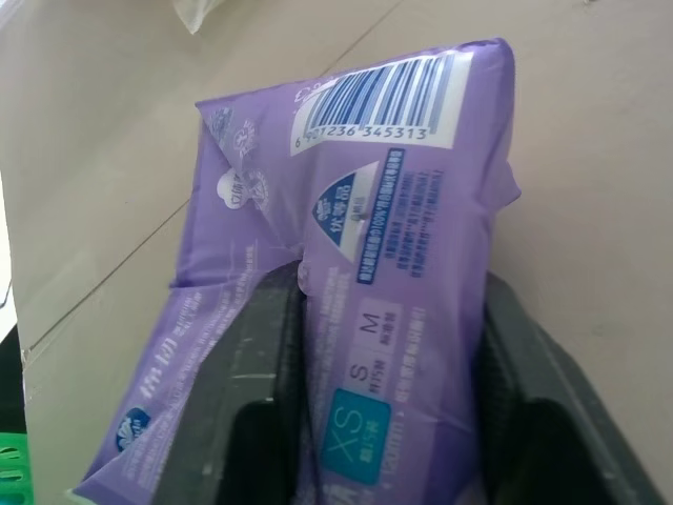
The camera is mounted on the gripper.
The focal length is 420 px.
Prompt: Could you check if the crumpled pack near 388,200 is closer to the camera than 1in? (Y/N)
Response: N

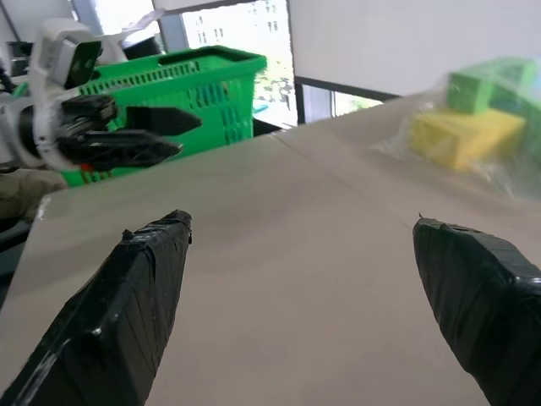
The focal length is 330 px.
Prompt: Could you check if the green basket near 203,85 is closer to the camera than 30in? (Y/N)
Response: Y

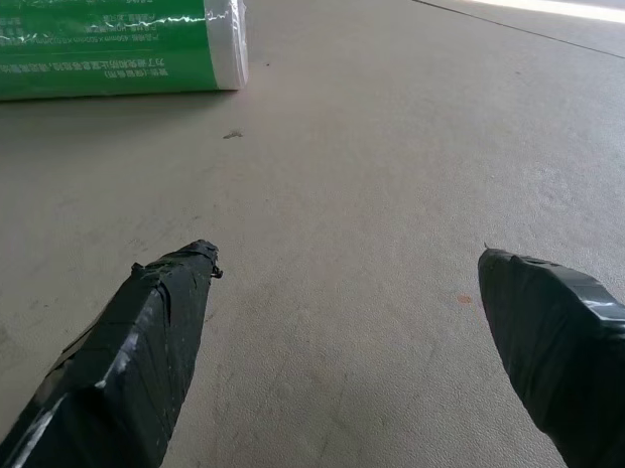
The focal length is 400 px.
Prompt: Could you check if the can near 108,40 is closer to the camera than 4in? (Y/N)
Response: N

